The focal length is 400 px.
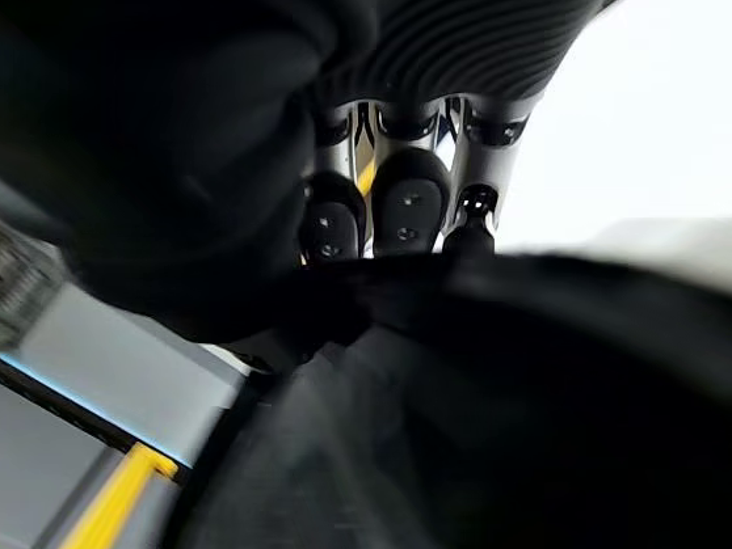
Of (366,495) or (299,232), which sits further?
(299,232)

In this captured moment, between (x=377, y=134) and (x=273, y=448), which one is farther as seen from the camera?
(x=377, y=134)

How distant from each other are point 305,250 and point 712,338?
93 millimetres

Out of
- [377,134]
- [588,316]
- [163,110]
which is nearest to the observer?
[163,110]

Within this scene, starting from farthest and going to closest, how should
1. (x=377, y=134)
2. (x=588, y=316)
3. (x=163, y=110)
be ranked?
(x=377, y=134), (x=588, y=316), (x=163, y=110)

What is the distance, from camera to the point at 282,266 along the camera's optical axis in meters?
0.081

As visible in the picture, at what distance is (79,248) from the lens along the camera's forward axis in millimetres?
61

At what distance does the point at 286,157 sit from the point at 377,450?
0.159 feet

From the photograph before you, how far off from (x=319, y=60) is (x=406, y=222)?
2.50 inches

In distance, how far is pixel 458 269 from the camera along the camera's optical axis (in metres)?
0.084

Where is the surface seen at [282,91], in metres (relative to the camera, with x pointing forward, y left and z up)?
(0.055, 0.011, 0.024)

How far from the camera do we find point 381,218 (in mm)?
114

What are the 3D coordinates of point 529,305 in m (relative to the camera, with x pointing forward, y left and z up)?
(0.072, -0.030, -0.006)

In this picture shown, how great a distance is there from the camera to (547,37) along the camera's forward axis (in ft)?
0.236

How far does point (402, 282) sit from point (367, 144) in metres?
0.060

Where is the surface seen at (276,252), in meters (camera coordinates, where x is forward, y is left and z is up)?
(0.077, 0.017, 0.004)

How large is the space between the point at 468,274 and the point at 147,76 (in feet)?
0.204

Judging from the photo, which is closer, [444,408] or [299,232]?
[444,408]

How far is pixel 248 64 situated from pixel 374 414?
54 mm

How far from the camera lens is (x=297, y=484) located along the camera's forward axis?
0.206 ft

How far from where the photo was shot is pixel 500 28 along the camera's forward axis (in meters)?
0.067

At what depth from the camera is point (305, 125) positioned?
66mm

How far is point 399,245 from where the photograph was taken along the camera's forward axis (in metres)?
0.123
